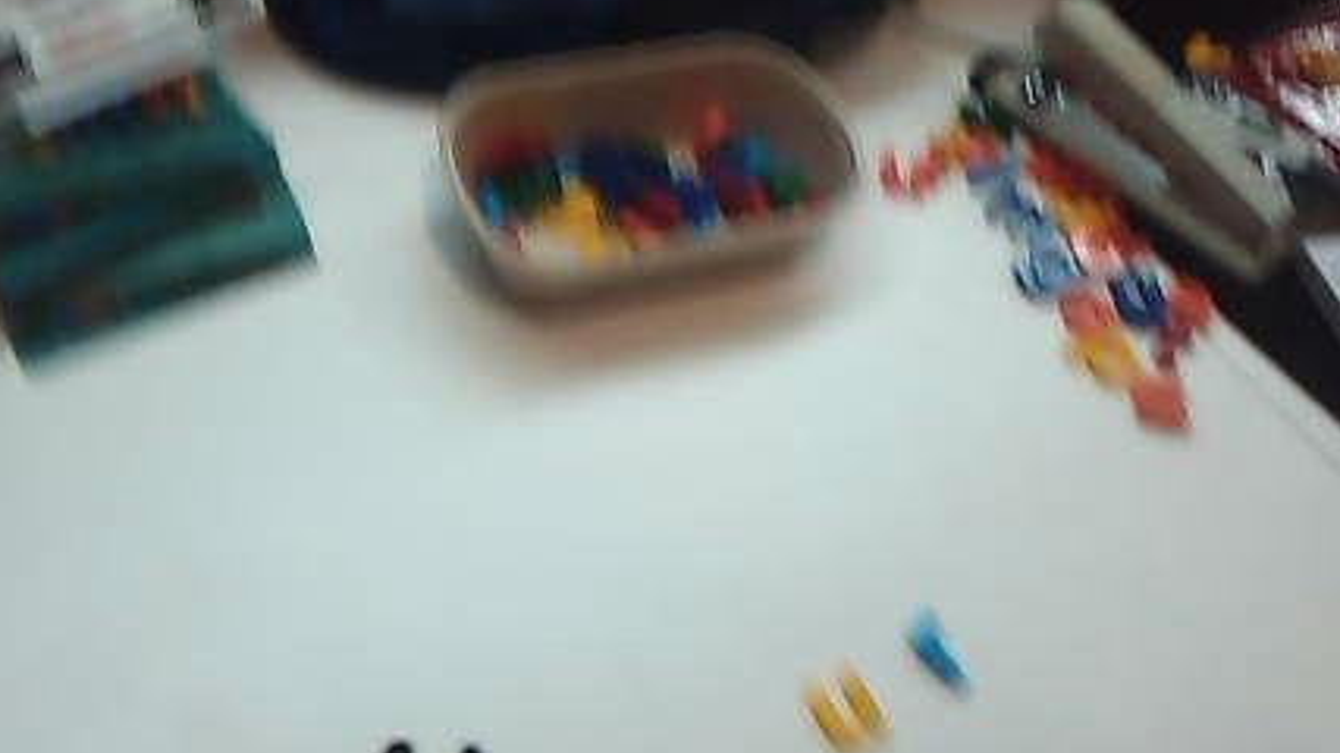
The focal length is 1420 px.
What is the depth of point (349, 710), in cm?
50.0
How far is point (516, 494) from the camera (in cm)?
56.4
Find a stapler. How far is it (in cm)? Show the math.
Position in the image: (1096, 98)
Opposite edges: (1035, 45), (1284, 256)
Span in pixels = sqrt((1284 - 1035)^2 + (256 - 45)^2) = 326 px
Actual span ≈ 16.3 cm
Distance from the camera = focal length * actual span / span in pixels = 1420 * 16.3 / 326 = 71.0 cm
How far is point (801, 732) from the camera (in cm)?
51.4
